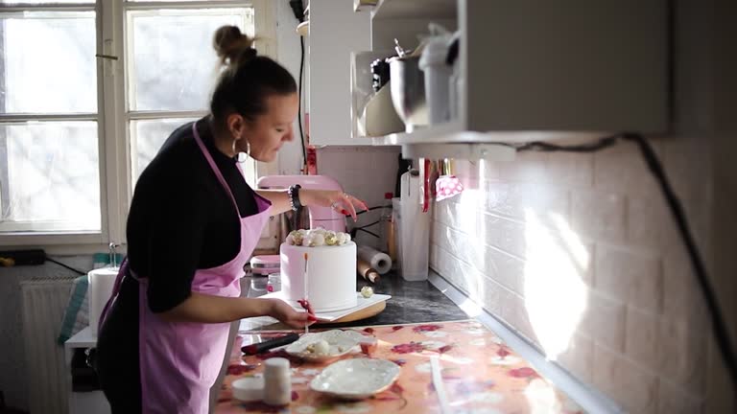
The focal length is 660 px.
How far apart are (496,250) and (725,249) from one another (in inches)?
34.9

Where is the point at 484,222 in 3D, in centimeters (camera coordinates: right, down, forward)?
(32, 4, 182)

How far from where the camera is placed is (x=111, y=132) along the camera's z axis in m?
2.94

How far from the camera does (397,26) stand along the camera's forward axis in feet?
5.57

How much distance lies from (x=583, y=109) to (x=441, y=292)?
1.39 meters

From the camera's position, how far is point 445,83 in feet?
3.20

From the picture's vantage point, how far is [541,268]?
4.54 ft

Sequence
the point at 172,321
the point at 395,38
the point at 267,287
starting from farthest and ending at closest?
the point at 267,287 > the point at 395,38 > the point at 172,321

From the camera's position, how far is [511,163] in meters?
1.57

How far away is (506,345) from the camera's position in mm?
1523

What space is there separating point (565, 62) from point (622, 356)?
0.50m

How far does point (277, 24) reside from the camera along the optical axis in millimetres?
2980

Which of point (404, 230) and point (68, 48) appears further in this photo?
point (68, 48)

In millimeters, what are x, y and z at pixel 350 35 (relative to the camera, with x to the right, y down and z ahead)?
(-64, -617, 2383)

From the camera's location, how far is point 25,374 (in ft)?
10.1

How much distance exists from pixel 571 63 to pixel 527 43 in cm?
7

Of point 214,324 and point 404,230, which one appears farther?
point 404,230

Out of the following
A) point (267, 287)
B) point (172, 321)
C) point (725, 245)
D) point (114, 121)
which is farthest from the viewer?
point (114, 121)

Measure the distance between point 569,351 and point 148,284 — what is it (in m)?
0.89

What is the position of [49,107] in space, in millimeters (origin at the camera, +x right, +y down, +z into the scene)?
(-1449, -451, 3006)

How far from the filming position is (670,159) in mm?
910

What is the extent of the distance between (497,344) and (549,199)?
40cm
